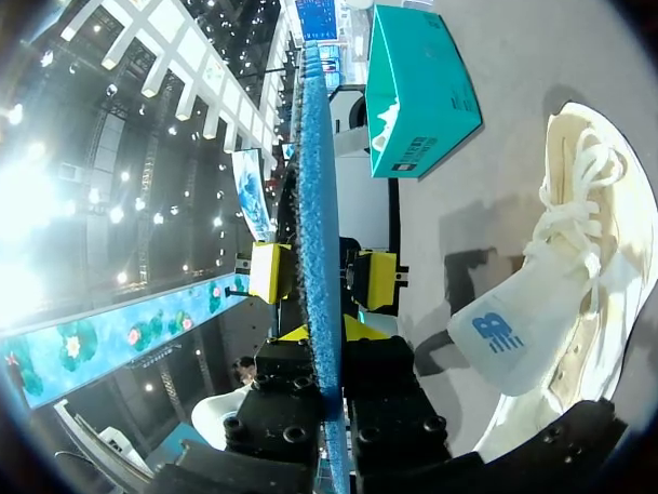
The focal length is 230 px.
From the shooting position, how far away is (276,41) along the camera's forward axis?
19.761 ft

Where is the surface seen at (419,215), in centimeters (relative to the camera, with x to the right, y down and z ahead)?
(26.6, -9.0, 63.2)

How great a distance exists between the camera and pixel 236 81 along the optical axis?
5.905 metres

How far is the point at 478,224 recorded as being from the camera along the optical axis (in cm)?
31.4

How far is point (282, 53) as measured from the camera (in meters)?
6.361

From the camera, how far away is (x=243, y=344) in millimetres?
6625

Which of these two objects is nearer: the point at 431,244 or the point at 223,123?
the point at 431,244

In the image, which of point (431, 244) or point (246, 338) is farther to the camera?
point (246, 338)

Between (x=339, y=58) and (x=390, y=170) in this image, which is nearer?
(x=390, y=170)

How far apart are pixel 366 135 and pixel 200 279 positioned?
21.514 ft

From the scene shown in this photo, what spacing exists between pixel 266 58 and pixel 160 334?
967.7 cm

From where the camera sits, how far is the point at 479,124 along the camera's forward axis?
0.261 m

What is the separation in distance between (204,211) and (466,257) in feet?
22.400

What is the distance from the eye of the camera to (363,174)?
8.280 feet

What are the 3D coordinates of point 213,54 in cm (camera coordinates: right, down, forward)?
(-367.5, -587.1, 450.3)

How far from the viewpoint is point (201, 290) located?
578.0 centimetres

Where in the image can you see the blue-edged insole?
(313, 147)

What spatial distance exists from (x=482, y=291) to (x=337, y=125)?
2.706 meters
